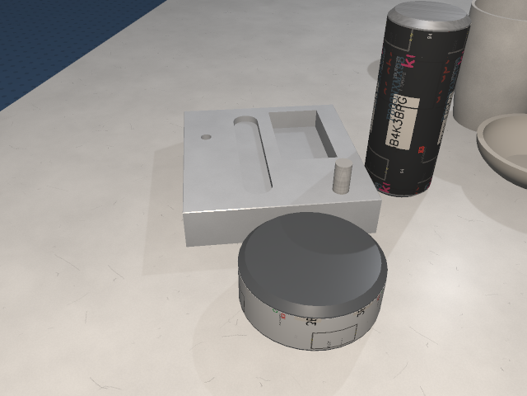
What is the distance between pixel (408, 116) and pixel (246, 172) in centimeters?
approximately 12.1 cm
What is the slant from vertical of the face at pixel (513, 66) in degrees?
approximately 2°
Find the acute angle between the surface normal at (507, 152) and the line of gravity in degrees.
approximately 32°
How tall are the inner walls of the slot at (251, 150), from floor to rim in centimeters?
approximately 0.5 cm
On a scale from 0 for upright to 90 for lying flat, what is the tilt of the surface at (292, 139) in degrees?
approximately 90°
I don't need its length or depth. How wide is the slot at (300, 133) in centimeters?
approximately 4.3 cm
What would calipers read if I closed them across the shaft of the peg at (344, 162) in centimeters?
approximately 1.1 cm
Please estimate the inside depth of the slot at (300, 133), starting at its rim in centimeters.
approximately 1.6 cm
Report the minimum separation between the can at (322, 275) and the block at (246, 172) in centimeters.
approximately 1.0 cm
